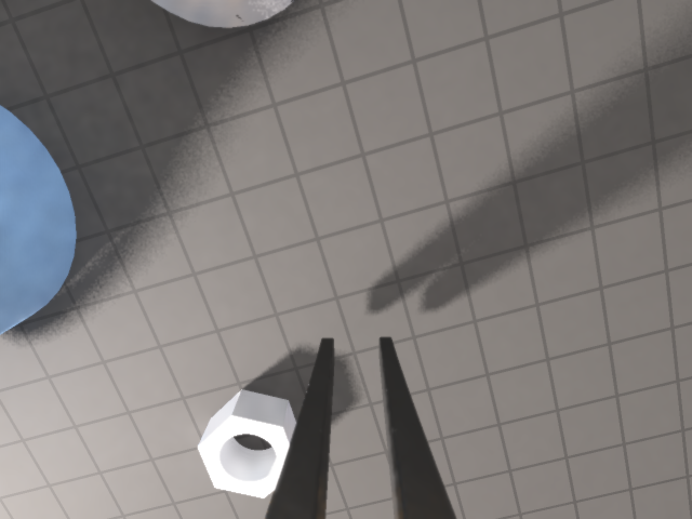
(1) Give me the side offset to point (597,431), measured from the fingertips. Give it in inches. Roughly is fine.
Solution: 3 in to the right, more or less.
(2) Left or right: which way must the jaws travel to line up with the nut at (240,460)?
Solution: Left, I think.
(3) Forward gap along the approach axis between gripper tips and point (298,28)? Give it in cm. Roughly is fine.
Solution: About 1 cm along the axis.
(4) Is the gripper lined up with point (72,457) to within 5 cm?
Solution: No
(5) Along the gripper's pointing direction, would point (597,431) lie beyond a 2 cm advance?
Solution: No
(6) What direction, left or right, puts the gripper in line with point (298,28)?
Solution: left
